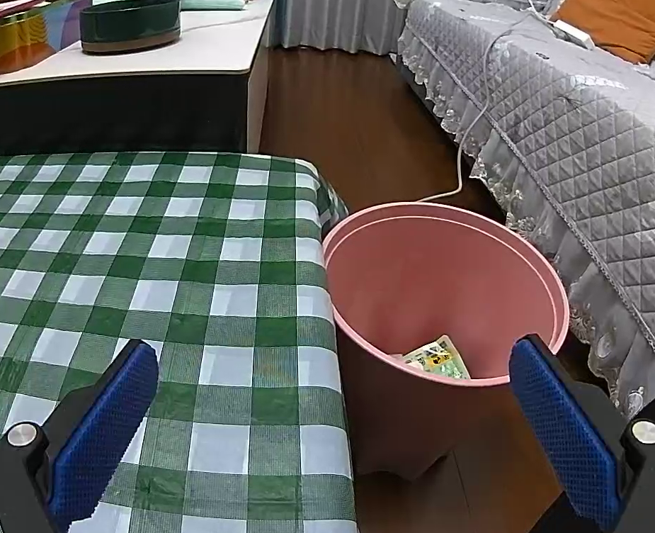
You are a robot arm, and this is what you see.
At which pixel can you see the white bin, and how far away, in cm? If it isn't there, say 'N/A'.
N/A

